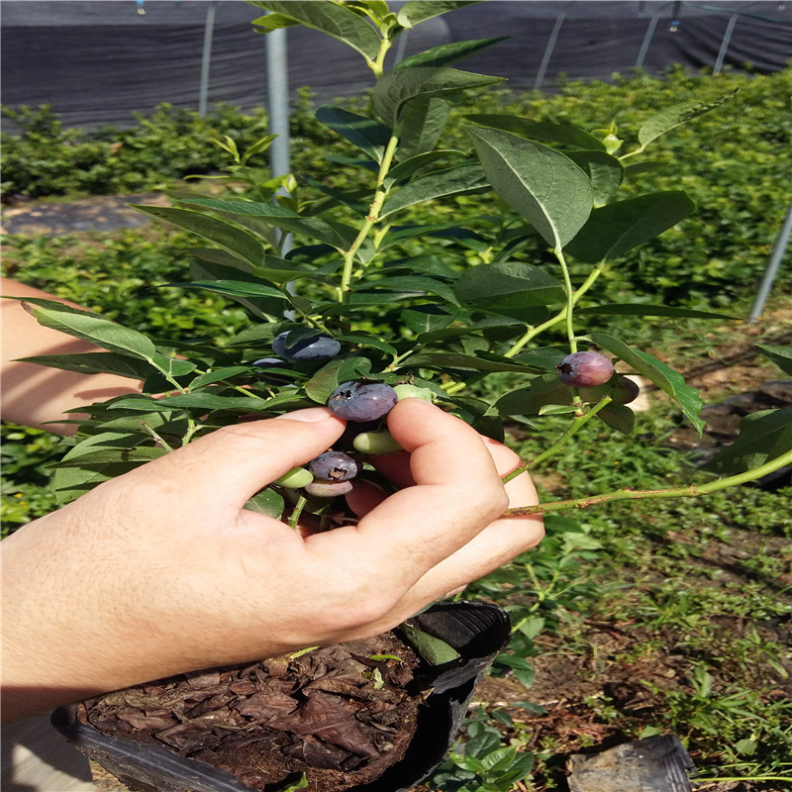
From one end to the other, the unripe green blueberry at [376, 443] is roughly 0.012 meters.
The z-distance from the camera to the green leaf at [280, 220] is 0.281 meters.
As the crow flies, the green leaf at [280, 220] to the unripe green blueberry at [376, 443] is 0.057 meters.
